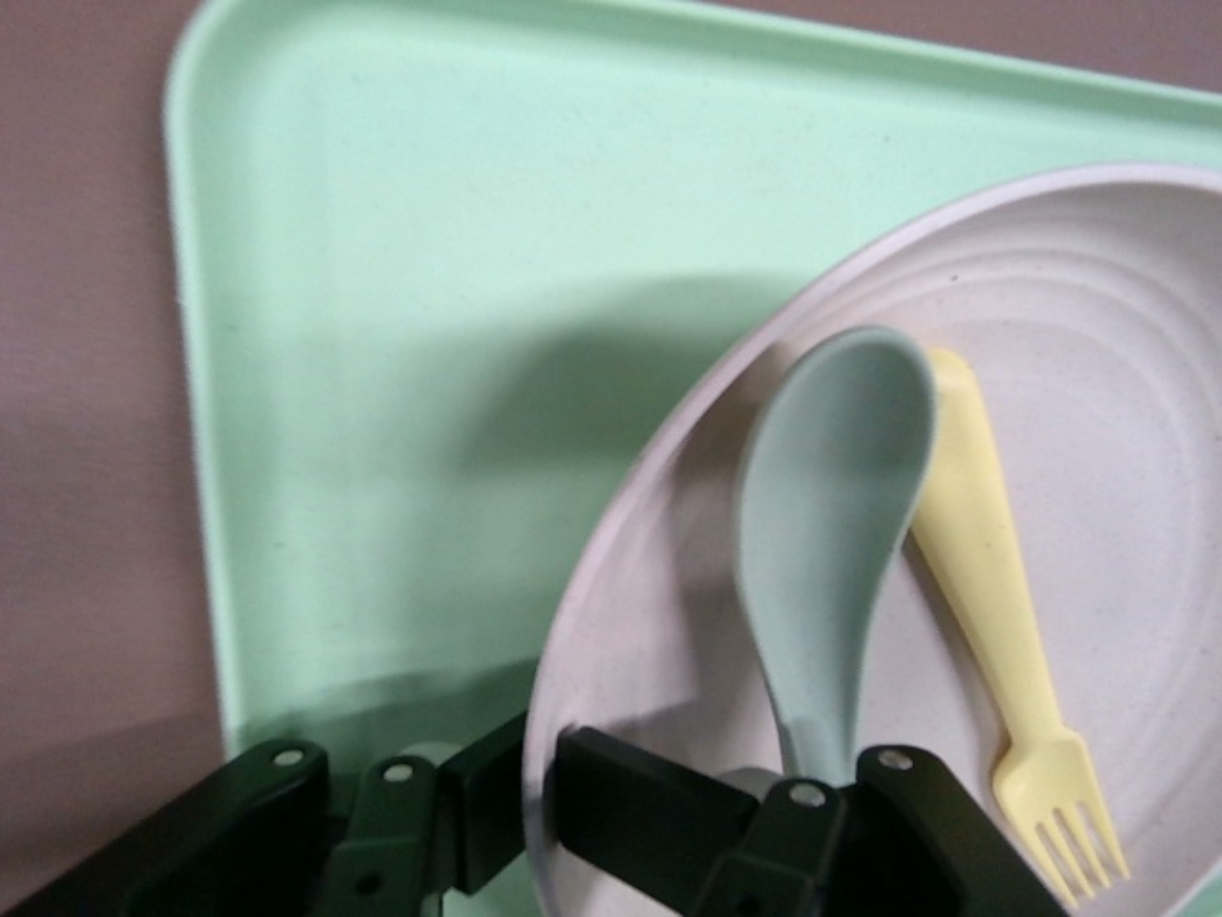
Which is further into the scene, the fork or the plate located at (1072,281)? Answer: the fork
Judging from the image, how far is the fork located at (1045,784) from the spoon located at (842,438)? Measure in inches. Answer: 4.4 inches
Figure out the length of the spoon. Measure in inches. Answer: 2.7 inches
